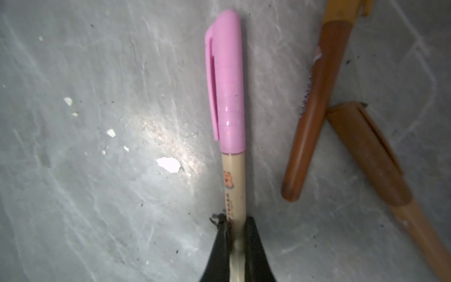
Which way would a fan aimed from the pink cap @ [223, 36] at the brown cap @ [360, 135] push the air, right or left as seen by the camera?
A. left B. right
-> B
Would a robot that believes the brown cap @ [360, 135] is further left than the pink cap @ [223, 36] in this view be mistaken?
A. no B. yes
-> B
